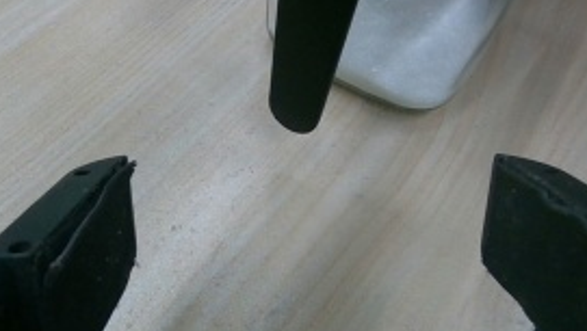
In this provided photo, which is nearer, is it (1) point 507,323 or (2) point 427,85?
(1) point 507,323

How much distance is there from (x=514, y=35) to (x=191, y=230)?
0.145 m

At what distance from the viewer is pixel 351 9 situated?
101mm

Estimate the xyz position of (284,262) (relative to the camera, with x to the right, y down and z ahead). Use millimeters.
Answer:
(-3, 28, 135)

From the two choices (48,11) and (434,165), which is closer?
(434,165)

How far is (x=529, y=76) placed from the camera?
176 millimetres

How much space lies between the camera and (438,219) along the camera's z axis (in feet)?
0.477

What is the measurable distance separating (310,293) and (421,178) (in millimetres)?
52

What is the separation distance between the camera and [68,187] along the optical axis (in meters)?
0.078

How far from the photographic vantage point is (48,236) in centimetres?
6.5

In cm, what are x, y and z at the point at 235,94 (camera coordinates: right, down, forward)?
(-2.0, -2.5, 16.3)

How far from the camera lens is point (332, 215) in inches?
5.64

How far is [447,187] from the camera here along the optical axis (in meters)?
0.151

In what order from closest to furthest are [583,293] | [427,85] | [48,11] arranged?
[583,293] < [427,85] < [48,11]

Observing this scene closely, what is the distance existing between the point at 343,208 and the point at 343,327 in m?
0.035

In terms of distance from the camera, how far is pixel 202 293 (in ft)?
0.424

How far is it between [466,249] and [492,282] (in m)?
0.011
